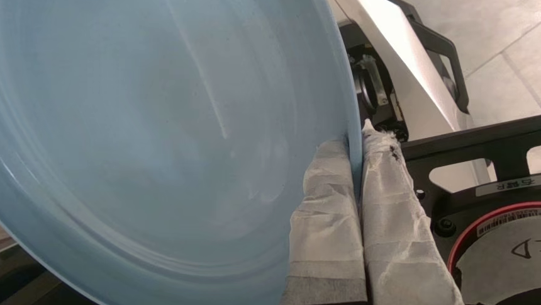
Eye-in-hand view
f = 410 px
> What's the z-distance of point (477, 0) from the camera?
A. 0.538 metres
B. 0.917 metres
B.
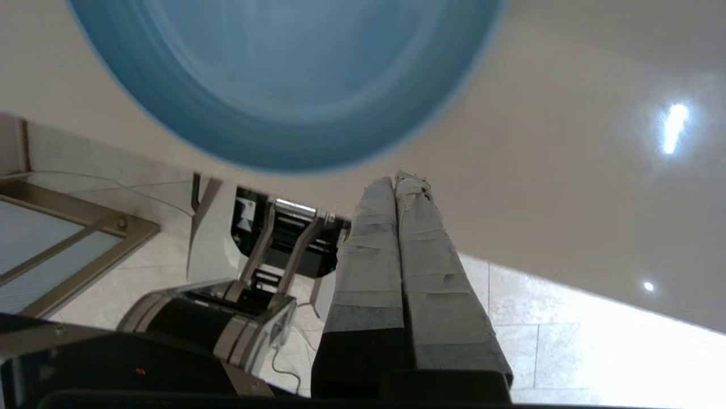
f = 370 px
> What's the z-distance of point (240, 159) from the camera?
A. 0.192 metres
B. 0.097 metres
A.
